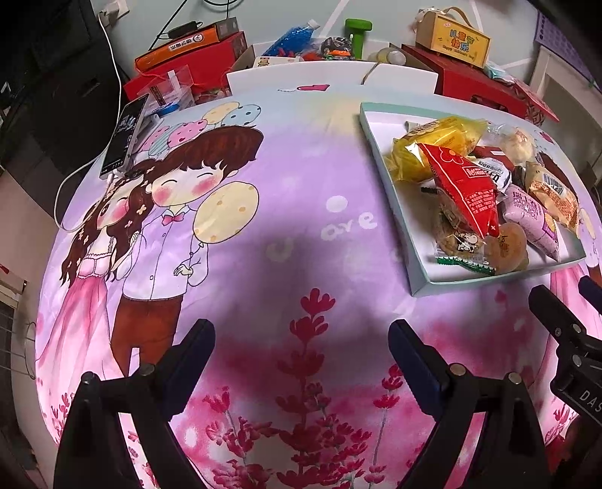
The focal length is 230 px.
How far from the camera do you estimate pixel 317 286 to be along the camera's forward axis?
164mm

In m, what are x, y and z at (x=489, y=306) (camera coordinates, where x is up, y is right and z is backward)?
(-0.040, 0.158, -0.142)

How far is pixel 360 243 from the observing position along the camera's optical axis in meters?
0.176

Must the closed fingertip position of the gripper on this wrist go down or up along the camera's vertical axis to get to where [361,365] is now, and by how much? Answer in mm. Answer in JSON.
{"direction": "down", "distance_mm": 35}

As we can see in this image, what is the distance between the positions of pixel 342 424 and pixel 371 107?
1.044 feet

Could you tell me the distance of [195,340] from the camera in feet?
0.291

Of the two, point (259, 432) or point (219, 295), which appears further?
point (219, 295)

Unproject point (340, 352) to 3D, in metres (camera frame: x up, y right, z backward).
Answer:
(-0.062, 0.027, -0.143)

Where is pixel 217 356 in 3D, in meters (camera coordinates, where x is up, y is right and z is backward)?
(-0.069, -0.059, -0.146)

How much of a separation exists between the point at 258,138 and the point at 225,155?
46mm

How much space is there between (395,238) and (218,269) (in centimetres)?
14.4

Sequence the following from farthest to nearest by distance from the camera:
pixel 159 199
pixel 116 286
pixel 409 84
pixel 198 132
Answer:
pixel 409 84 > pixel 198 132 > pixel 159 199 > pixel 116 286

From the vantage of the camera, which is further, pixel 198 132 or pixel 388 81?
pixel 388 81

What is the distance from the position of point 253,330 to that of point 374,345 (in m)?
0.084

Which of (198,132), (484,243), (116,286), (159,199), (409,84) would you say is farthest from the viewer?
(409,84)

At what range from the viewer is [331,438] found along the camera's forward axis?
0.117 m

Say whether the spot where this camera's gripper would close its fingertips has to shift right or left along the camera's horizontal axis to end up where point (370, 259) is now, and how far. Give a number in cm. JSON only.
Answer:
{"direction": "right", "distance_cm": 5.4}

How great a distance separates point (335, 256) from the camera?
0.568 ft

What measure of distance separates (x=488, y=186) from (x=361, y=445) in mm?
190

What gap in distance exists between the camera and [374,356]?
139mm

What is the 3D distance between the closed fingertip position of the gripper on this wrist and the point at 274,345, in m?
0.034

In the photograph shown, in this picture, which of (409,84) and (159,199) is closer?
(159,199)

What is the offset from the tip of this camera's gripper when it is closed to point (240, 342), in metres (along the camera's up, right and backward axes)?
(-0.024, -0.041, -0.020)

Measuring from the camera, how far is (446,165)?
11.8 cm

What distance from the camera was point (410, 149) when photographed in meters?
0.158

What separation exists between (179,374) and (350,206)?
0.174 metres

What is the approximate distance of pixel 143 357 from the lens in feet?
0.484
